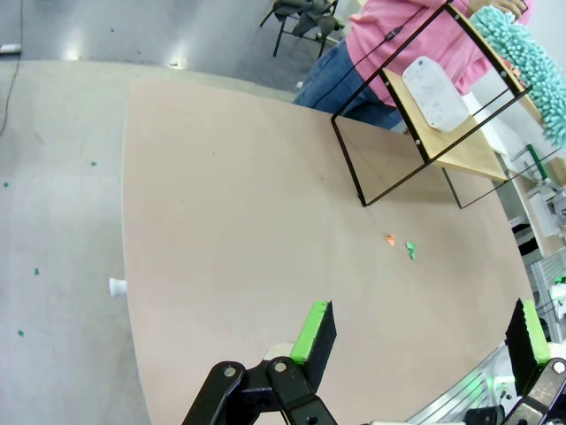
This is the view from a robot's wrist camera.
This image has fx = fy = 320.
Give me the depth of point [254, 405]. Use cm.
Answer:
It's about 9.3 cm away.
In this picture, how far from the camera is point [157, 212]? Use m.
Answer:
Somewhere near 0.403 m.
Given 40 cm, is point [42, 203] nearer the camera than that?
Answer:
No
